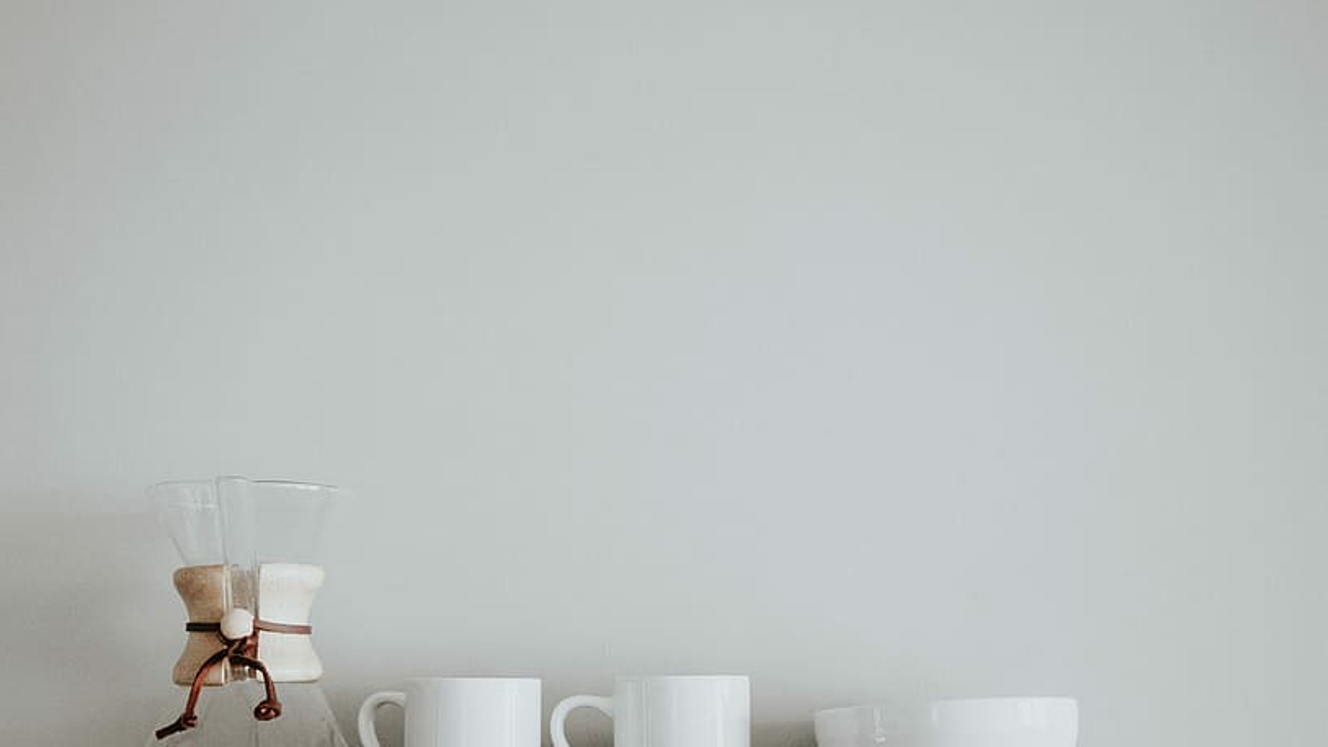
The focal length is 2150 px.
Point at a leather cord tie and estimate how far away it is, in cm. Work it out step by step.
Position in the image: (234, 657)
Edges: (157, 738), (309, 625)
Size in the image = √((309 − 157)² + (738 − 625)²) = 189 px
Actual size ≈ 11.7 cm
Depth = focal length × actual size / size in the image = 2150 × 11.7 / 189 = 133.1 cm
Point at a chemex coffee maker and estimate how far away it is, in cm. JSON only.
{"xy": [247, 666], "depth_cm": 132.7}
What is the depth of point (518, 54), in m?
1.550
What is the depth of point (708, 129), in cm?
154.7
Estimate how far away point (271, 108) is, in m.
1.535
